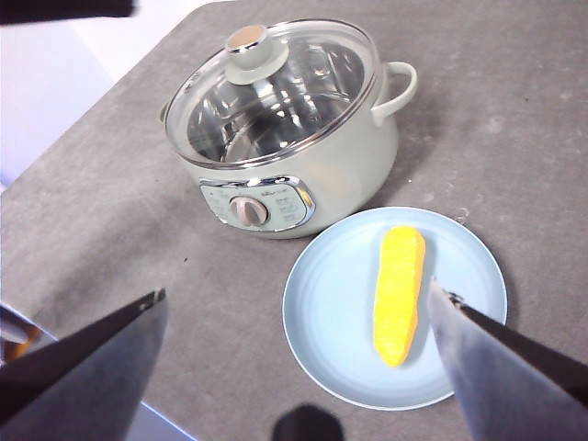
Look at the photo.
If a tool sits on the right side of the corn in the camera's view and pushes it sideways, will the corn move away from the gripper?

no

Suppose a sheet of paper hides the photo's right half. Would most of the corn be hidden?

yes

